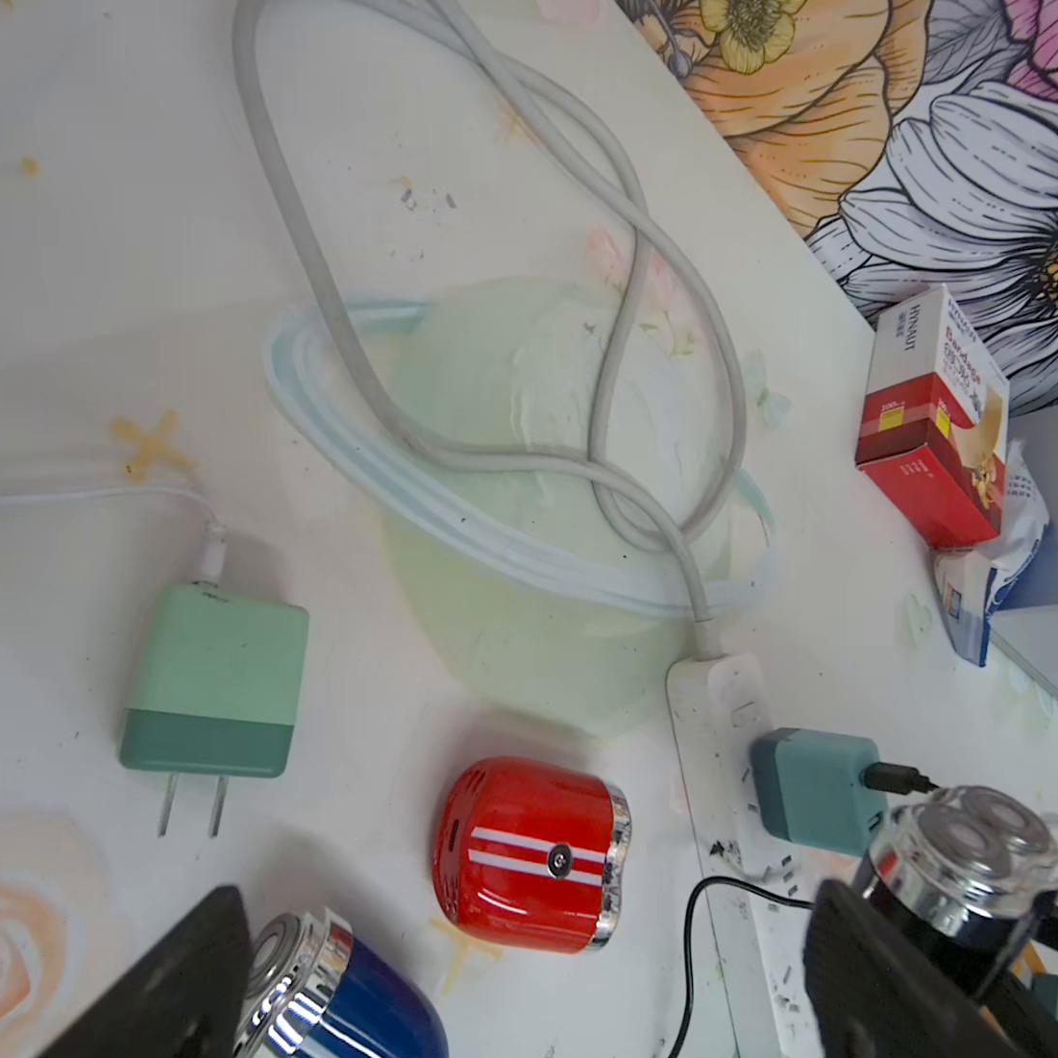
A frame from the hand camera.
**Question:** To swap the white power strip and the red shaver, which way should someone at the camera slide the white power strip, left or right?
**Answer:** Left

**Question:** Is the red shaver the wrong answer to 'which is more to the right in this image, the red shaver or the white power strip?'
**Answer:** Yes

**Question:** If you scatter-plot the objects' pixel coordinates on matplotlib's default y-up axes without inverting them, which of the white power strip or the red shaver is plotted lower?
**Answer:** The white power strip

